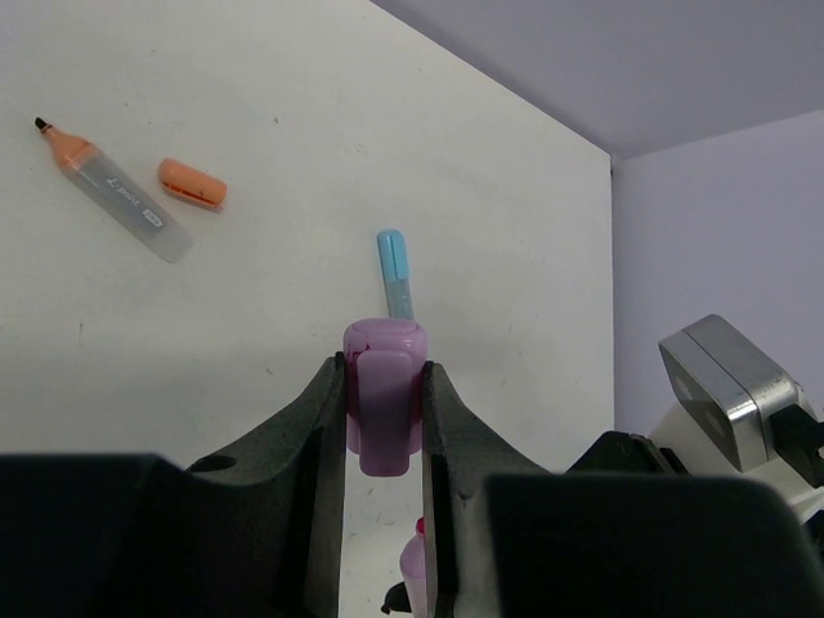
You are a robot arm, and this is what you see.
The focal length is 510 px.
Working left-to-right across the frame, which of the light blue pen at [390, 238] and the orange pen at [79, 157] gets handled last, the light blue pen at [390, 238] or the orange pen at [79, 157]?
the light blue pen
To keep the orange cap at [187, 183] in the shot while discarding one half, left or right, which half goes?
right
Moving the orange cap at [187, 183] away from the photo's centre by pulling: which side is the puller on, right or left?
left
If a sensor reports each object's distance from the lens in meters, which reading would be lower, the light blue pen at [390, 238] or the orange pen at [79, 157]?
the orange pen
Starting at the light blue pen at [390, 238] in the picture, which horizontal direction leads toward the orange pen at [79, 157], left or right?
left
